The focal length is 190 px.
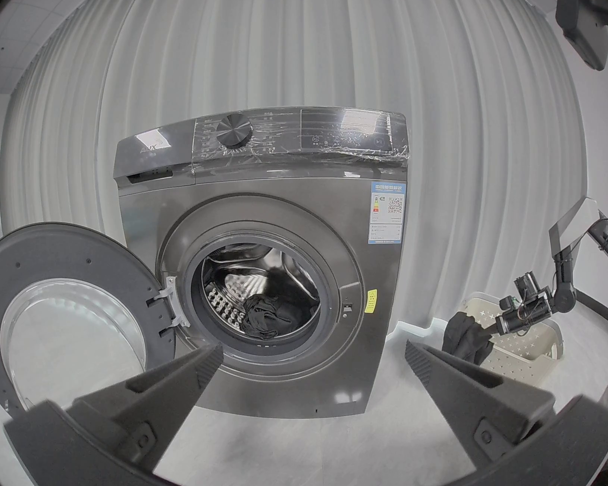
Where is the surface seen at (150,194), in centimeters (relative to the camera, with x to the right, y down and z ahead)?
(-30.1, -9.7, 31.7)

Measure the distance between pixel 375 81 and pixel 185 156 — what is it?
0.764 metres

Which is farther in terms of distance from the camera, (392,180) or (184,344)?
(184,344)

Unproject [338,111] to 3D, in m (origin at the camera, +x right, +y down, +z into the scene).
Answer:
(0.056, -0.221, 0.283)

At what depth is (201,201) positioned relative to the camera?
322 mm

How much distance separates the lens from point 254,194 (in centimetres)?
32.2

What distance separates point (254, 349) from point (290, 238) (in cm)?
31.3

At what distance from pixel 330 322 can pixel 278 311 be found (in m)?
0.217

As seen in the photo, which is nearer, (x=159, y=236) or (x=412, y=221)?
(x=159, y=236)

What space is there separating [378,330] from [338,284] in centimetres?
15.3

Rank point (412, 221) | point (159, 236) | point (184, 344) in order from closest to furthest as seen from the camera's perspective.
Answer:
1. point (159, 236)
2. point (184, 344)
3. point (412, 221)

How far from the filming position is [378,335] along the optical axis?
395 millimetres

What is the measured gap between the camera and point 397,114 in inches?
11.11

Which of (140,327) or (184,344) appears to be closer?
(140,327)

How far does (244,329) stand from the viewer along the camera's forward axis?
49.5 centimetres

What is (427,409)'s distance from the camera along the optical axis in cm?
46.6

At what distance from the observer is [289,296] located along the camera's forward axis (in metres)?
0.650

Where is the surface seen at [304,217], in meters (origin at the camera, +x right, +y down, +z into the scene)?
(0.000, -0.045, 0.332)

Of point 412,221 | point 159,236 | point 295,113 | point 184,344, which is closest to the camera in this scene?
point 295,113

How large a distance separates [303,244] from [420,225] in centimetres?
69.6

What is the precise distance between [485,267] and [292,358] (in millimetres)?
1056

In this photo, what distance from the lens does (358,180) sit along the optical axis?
0.307 metres

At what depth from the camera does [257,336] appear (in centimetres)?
47.6
